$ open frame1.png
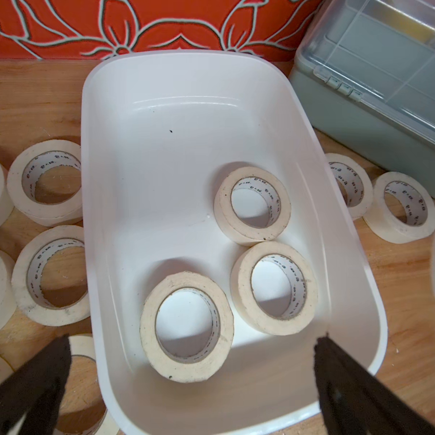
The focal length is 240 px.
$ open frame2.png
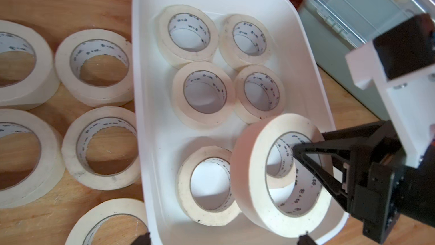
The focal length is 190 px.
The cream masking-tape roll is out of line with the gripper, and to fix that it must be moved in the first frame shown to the right.
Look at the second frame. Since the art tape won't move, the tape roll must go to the right in the image to meet it.
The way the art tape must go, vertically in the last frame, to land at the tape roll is up.
